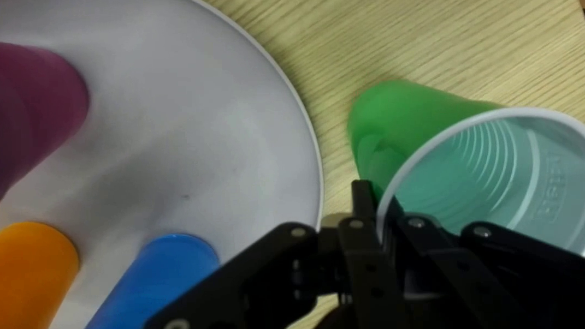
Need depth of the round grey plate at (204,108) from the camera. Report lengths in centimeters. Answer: 25.1 cm
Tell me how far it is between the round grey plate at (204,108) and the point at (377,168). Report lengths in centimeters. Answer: 13.2 cm
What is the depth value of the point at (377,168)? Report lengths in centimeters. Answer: 15.9 cm
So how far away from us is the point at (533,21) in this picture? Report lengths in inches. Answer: 9.9 in
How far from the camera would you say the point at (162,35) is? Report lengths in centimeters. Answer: 23.4 cm
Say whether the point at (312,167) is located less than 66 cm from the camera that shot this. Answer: Yep
